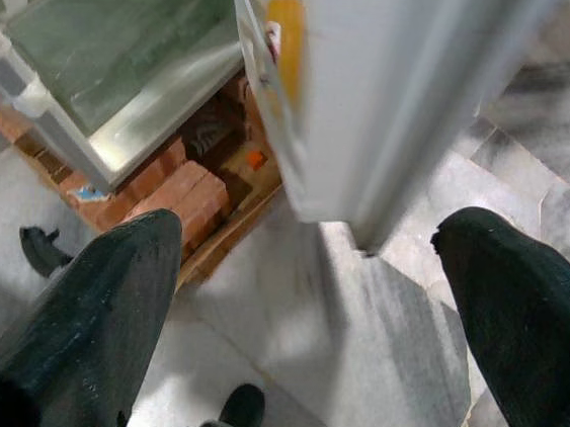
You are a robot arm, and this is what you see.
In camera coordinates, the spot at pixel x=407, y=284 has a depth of 78.4 cm.
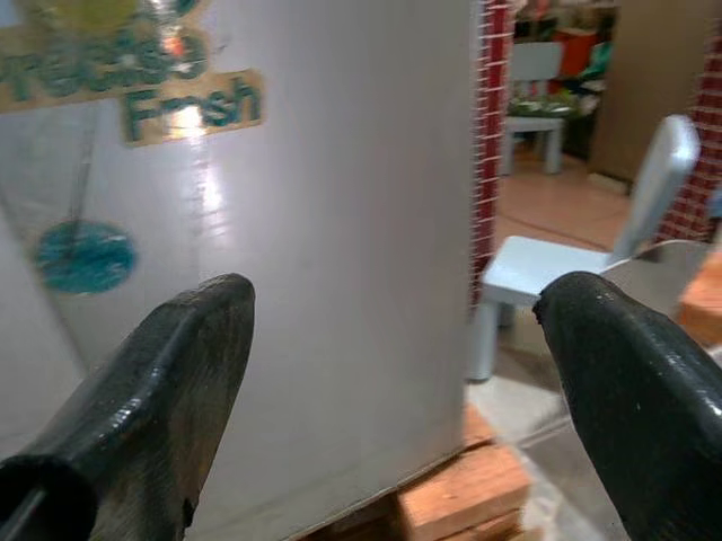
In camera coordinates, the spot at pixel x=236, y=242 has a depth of 41.2 cm.
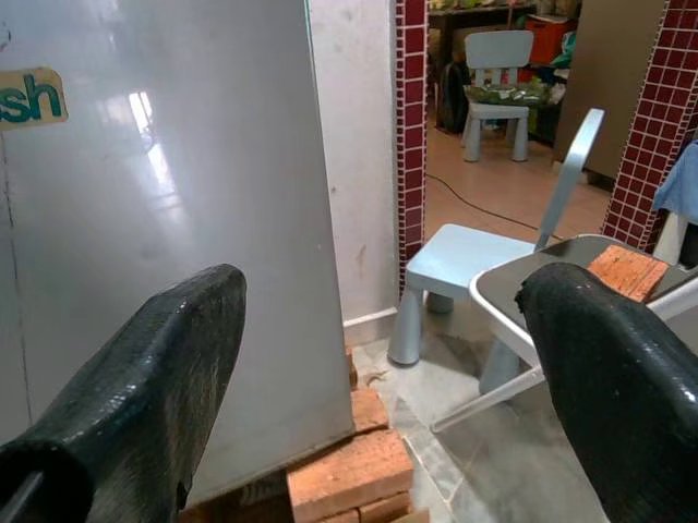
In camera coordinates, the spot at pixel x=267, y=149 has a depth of 47.5 cm.
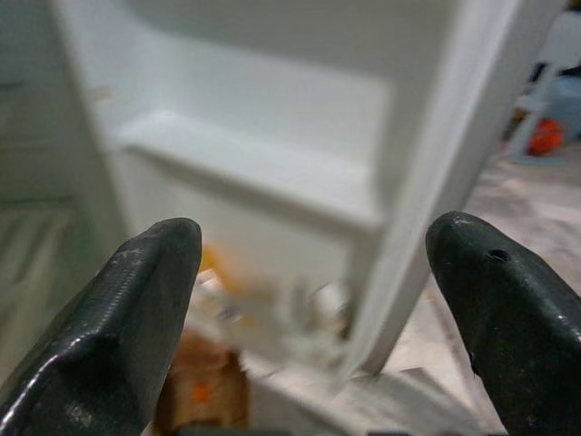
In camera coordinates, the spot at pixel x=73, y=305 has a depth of 6.2 cm.
